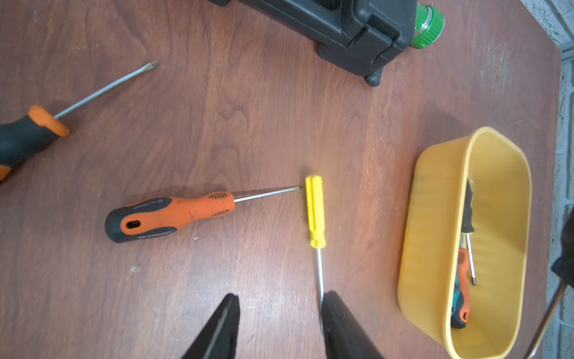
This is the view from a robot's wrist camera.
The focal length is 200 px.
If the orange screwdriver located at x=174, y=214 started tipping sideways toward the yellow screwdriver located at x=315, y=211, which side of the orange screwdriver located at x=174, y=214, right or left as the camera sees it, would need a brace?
Right
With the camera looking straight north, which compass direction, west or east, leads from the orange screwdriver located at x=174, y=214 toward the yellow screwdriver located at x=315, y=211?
East
